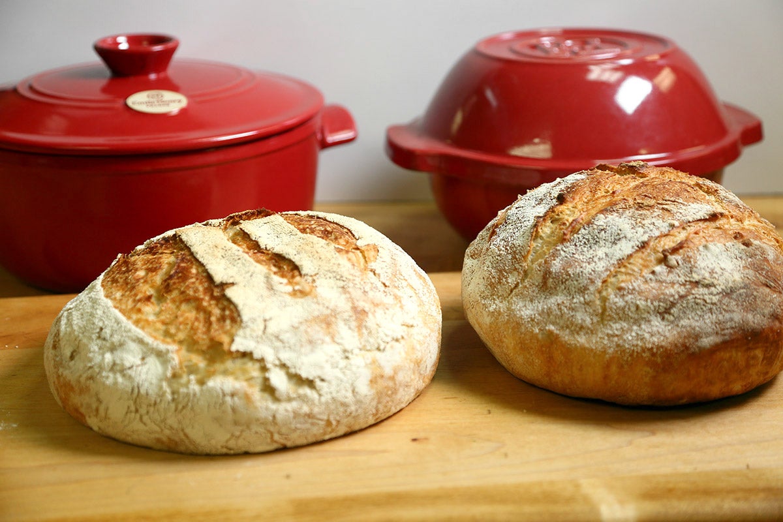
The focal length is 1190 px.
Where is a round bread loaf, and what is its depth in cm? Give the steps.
Location: (248, 336)
Edges: (44, 361), (439, 307)
Apparent size = √((439 - 44)² + (361 - 307)²) = 399 px
True size ≈ 26.9 cm
Depth = focal length · true size / apparent size = 1190 · 26.9 / 399 = 80.2 cm
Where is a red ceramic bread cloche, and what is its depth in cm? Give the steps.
Location: (564, 116)
Edges: (386, 144), (752, 116)
Apparent size = √((752 - 386)² + (144 - 116)²) = 367 px
True size ≈ 31.6 cm
Depth = focal length · true size / apparent size = 1190 · 31.6 / 367 = 102.5 cm
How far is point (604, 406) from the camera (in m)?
0.83
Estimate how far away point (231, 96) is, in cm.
99.8
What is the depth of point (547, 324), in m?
0.82
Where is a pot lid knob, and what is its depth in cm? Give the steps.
Location: (136, 53)
Edges: (95, 51), (173, 53)
Apparent size = √((173 - 95)² + (53 - 51)²) = 78 px
True size ≈ 6.5 cm
Depth = focal length · true size / apparent size = 1190 · 6.5 / 78 = 99.2 cm
